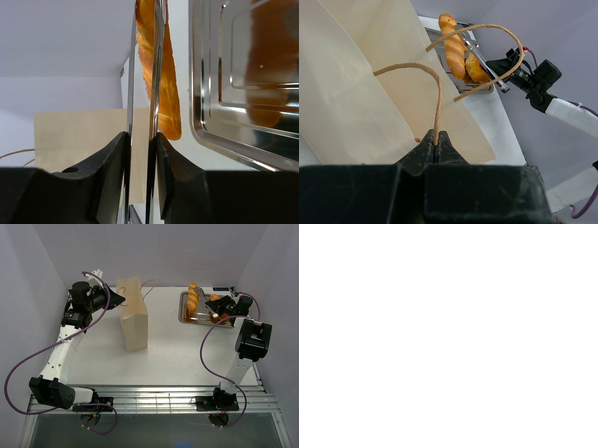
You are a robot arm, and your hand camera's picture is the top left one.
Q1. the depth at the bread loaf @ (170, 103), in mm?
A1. Depth: 152 mm.

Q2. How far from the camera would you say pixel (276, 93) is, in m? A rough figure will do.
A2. Looks like 0.17 m.

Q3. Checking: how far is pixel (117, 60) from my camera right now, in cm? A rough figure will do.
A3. It's about 81 cm away.

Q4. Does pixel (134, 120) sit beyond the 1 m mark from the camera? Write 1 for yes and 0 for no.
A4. 0

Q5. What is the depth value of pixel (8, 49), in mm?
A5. Roughly 591 mm.

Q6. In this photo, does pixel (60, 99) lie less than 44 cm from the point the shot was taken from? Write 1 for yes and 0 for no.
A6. 0

